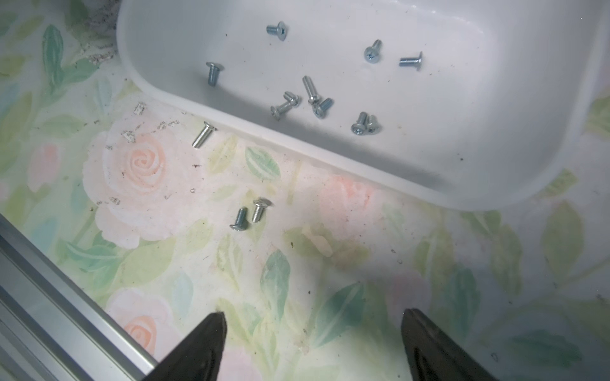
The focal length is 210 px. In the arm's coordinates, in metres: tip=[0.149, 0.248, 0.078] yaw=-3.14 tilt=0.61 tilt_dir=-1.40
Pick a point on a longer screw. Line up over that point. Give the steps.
Longer screw: at (204, 134)
Spot straight below the gripper: (318, 280)
Offset right in the picture ≈ -0.099 m
Offset up in the picture ≈ 0.110 m
Picture right, in the arm's axes = (cos(yaw), sin(yaw)) = (cos(-3.14), sin(-3.14)) = (-1.000, -0.002)
Picture up, in the arm's axes = (-sin(yaw), cos(yaw)) = (0.002, -1.000)
Move = offset right * picture right + offset up * picture up = -0.099 * (-1.000, -0.002) + 0.110 * (0.002, -1.000) = (0.099, -0.110) m
Target = tip + move = (0.149, 0.248) + (0.099, -0.110) = (0.248, 0.138) m
Distance to move = sqrt(0.099^2 + (-0.110)^2) = 0.148 m
Lined up already (within 0.02 m)? 0.148 >= 0.02, so no
